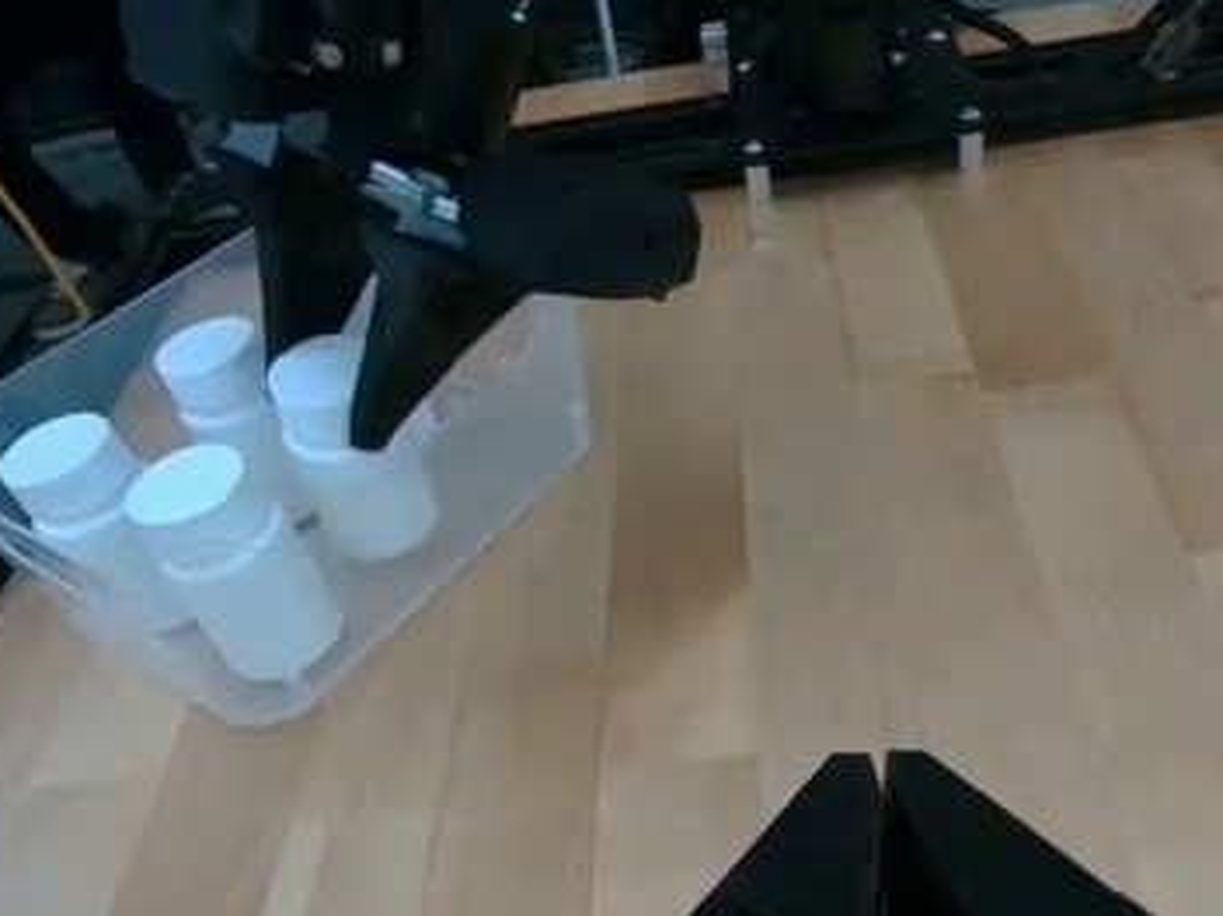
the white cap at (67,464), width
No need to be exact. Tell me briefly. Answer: I'd put it at 35 millimeters.
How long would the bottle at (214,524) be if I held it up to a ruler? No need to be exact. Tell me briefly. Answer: 74 millimeters end to end.
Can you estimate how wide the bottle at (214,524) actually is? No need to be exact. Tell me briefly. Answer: About 38 millimeters.
